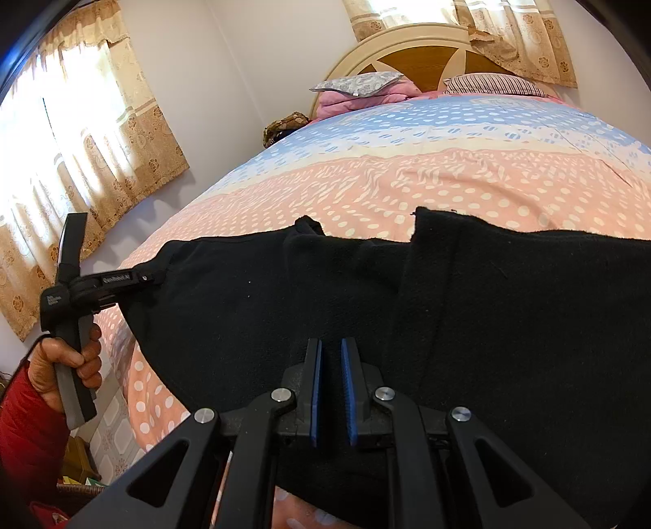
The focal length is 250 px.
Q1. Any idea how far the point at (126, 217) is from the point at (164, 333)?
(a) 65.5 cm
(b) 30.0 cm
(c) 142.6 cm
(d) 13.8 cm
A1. (c)

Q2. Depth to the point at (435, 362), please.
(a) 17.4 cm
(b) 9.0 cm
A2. (b)

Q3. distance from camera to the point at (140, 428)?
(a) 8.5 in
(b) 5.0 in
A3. (b)

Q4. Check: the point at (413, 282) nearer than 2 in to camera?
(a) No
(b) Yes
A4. (a)

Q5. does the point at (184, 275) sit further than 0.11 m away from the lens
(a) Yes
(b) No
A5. (a)

